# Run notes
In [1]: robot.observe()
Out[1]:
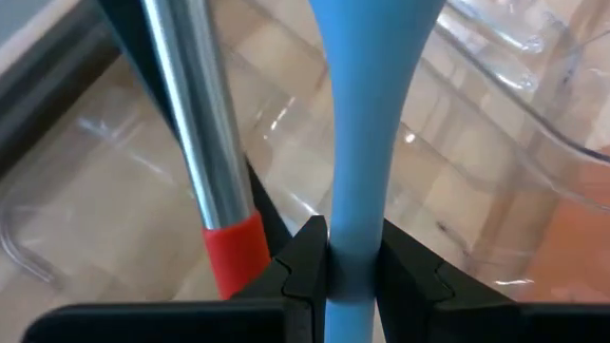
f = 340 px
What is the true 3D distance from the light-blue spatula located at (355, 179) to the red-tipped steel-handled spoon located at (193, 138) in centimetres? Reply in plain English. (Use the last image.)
The distance is about 5.1 cm.
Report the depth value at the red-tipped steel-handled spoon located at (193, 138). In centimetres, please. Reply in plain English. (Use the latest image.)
The red-tipped steel-handled spoon located at (193, 138) sits about 10.2 cm away.
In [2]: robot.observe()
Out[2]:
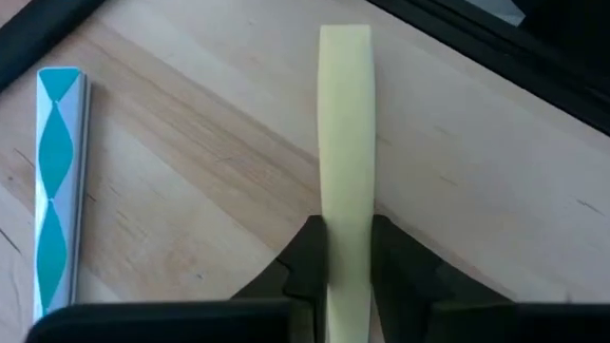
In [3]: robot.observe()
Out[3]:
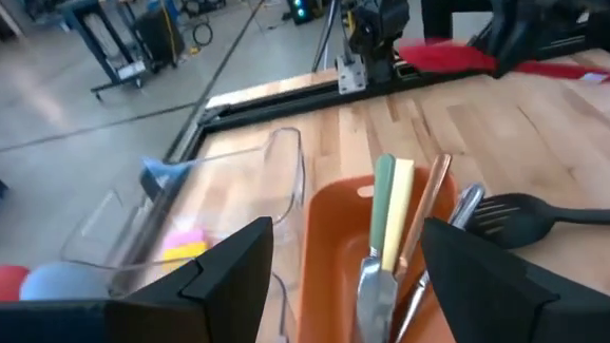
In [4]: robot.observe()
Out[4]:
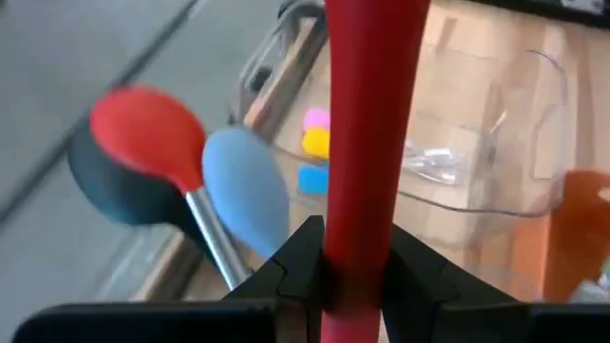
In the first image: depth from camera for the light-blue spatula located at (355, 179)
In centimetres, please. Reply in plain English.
Somewhere near 7.9 cm.
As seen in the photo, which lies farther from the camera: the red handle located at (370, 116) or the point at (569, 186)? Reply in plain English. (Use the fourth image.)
The point at (569, 186) is farther.
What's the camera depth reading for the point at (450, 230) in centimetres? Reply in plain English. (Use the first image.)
Roughly 20.8 cm from the viewpoint.
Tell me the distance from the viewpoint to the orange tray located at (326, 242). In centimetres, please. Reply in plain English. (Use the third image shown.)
Looks like 35.2 cm.
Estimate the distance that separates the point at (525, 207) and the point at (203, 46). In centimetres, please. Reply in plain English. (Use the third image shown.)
The distance is about 488.1 cm.
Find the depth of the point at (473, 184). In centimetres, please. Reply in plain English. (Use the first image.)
The camera is 21.6 cm from the point at (473, 184).
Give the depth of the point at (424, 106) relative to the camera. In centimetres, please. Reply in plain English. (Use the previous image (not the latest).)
Roughly 56.5 cm.
